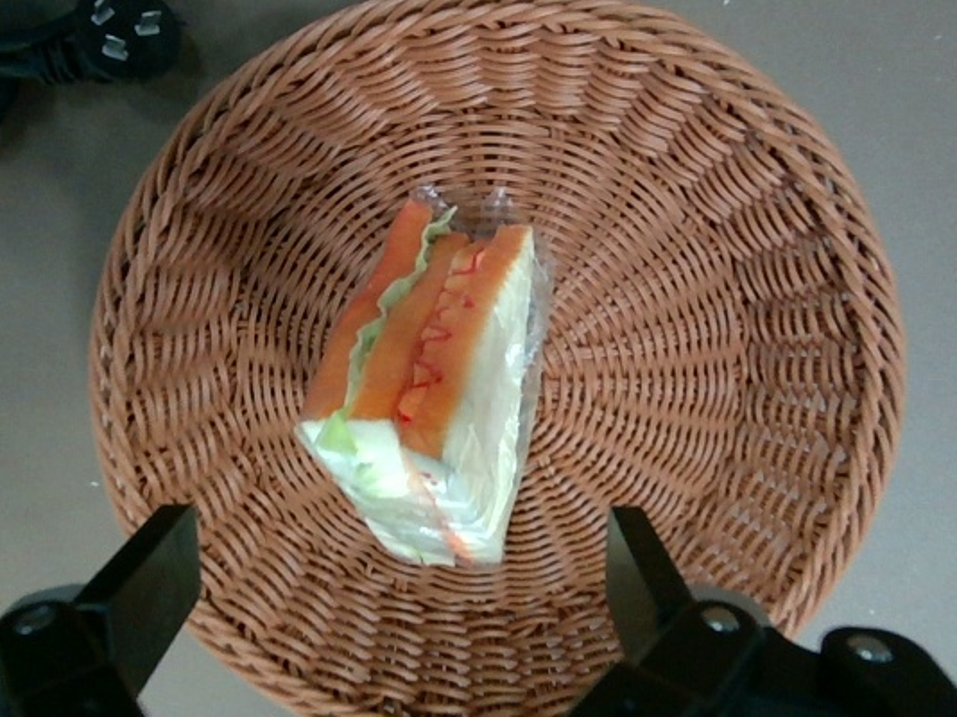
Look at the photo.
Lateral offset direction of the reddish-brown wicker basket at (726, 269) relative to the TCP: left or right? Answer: To center on the reddish-brown wicker basket, the arm must translate right.
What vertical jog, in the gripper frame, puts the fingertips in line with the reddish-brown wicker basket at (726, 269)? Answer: The up/down offset of the reddish-brown wicker basket at (726, 269) from the tool axis, in the tool frame, is 1.7 inches up.
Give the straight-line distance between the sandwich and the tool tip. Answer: The gap between the jaw tips and the sandwich is about 1.4 inches.
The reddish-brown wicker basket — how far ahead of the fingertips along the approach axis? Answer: The forward offset of the reddish-brown wicker basket from the gripper's fingertips along the tool axis is 5.0 inches.
